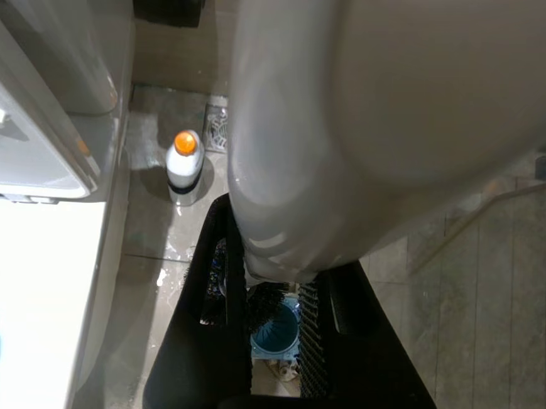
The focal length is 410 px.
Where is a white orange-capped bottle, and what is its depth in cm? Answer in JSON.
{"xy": [184, 154], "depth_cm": 59.6}
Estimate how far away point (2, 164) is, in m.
0.342
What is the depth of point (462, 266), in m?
0.887
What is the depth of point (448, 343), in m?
0.857
